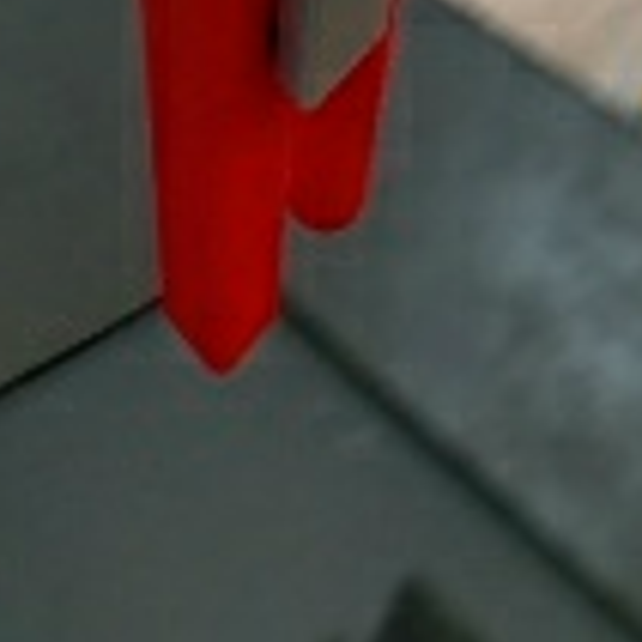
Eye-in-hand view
the surface at (33, 572) distance from lens: 17.4 inches
the surface at (366, 324) to the surface at (184, 27) depth separation: 19.6 inches
the surface at (554, 69) vs the surface at (372, 487) closest: The surface at (372, 487)
more remote of the surface at (208, 457) and the surface at (426, 233): The surface at (426, 233)
3D dist the surface at (366, 324) to the surface at (184, 27): 19.7 inches
measured distance the surface at (33, 572) to the surface at (372, 487): 8.1 inches
dist the surface at (208, 457) to the surface at (426, 233): 7.6 inches
